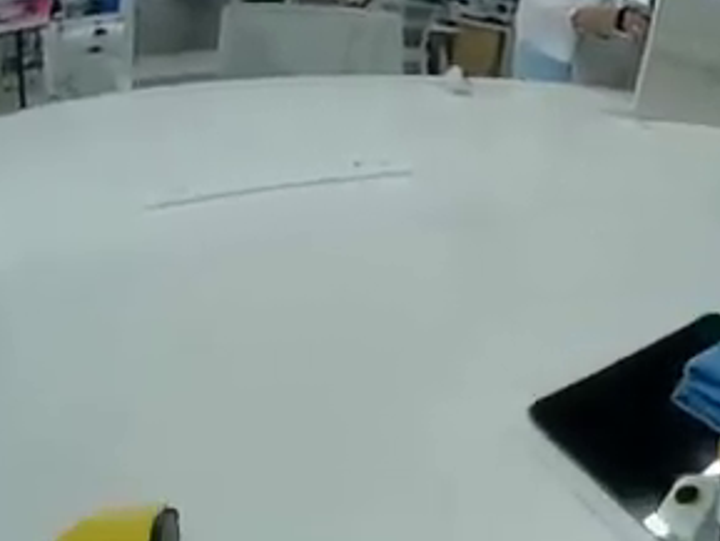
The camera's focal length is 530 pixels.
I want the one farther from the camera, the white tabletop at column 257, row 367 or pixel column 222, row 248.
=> pixel column 222, row 248
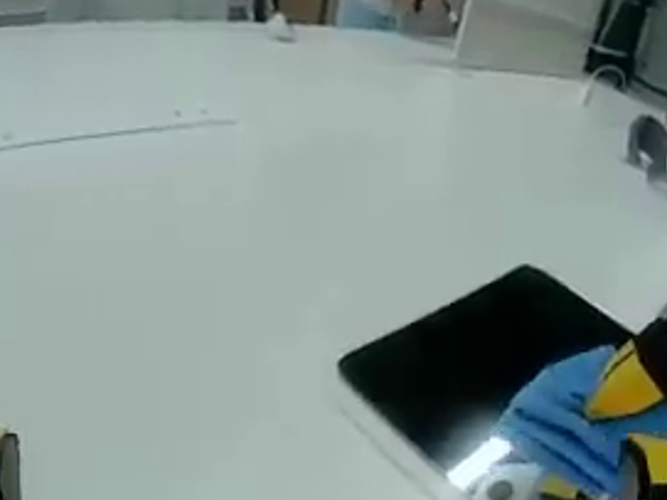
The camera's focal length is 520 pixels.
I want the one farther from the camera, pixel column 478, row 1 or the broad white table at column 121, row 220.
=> pixel column 478, row 1
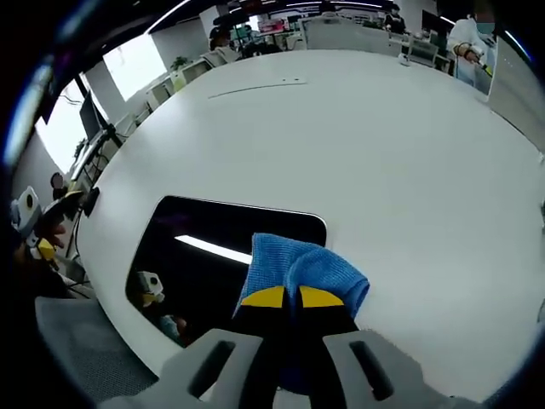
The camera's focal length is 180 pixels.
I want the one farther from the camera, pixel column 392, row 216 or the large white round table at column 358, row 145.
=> large white round table at column 358, row 145
